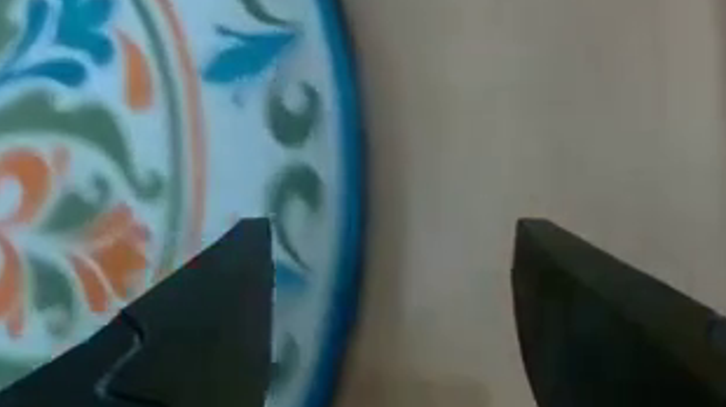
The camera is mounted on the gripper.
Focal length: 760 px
[INFO] proximity winner pixel 549,232 vs pixel 214,146: Pixel 549,232.
[INFO] pixel 214,146 → pixel 113,235 length: 24 millimeters.
[INFO] Euclidean pixel 5,377–pixel 389,22: 95 millimeters.
[INFO] pixel 113,235 camera distance: 134 millimeters.
[INFO] range to pixel 15,80: 141 millimeters.
[INFO] sensor-to-pixel 5,377 distance: 134 millimeters.
